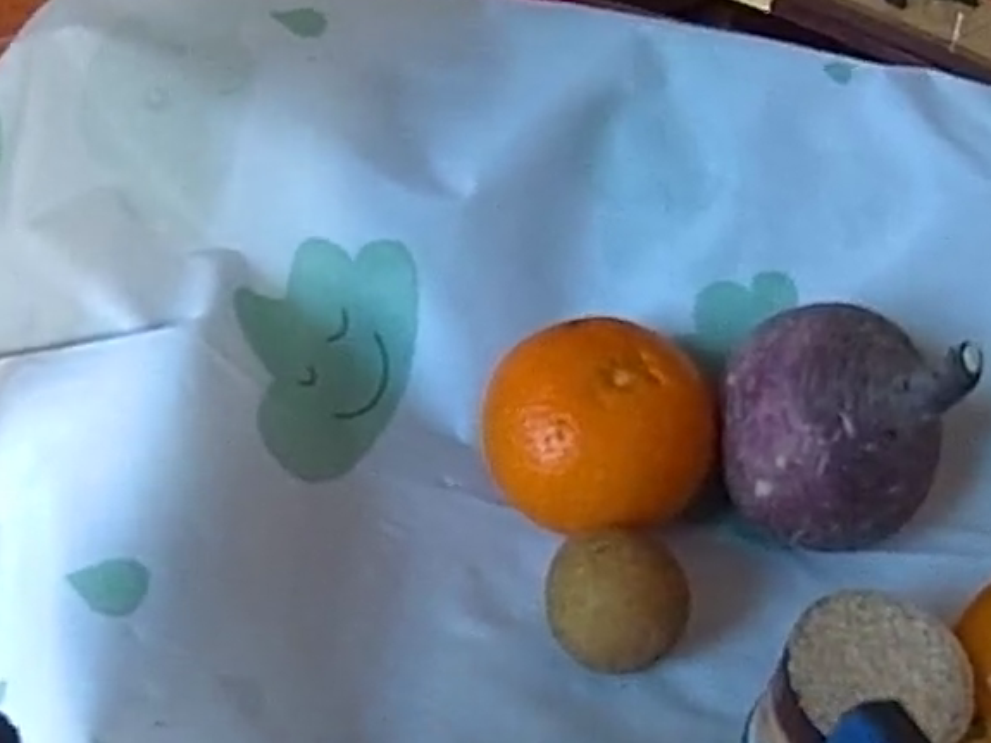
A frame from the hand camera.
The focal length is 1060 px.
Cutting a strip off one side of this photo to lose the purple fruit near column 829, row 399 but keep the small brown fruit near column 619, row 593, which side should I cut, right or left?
right
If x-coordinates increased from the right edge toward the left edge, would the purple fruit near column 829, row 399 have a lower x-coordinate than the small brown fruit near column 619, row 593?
yes
